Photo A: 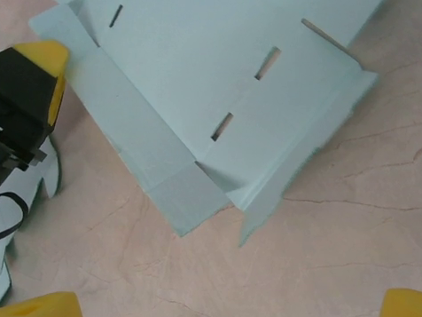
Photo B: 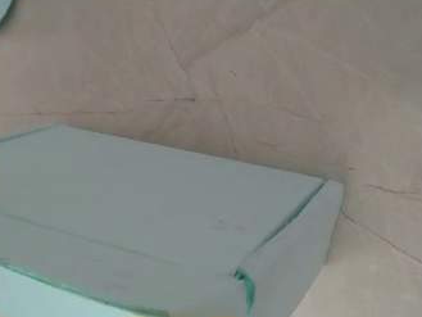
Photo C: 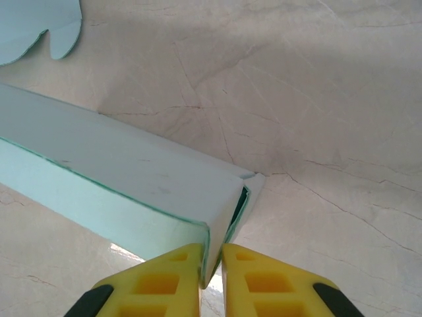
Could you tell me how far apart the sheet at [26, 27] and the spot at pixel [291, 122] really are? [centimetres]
26.4 centimetres
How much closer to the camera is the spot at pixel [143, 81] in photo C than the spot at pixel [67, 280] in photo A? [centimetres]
11.6 centimetres
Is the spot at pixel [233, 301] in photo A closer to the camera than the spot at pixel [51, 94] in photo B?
Yes
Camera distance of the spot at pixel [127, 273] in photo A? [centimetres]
27.5 centimetres
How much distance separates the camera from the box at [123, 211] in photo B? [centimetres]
15.8 centimetres
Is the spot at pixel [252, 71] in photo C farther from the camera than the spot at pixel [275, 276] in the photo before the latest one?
Yes
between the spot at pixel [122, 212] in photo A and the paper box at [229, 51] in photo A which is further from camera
The spot at pixel [122, 212] in photo A
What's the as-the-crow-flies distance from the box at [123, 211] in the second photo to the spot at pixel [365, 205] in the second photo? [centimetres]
10.9 centimetres
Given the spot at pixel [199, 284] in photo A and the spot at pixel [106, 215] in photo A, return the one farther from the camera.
The spot at pixel [106, 215] in photo A
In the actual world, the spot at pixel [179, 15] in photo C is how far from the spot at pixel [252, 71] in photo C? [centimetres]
7.9 centimetres
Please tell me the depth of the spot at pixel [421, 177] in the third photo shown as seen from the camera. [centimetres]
16.3 centimetres
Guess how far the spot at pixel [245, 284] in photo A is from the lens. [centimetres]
20.4 centimetres
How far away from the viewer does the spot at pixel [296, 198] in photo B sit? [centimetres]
18.9 centimetres
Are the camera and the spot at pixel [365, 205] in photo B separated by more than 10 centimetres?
Yes
